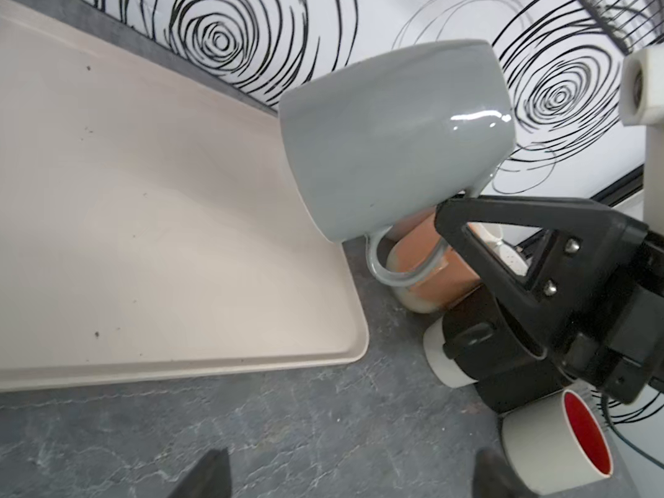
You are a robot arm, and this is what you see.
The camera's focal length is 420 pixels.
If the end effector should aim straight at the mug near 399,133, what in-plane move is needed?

2.4 centimeters to the right; 4.0 centimeters up.

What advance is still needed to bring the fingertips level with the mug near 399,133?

12.2 centimeters.

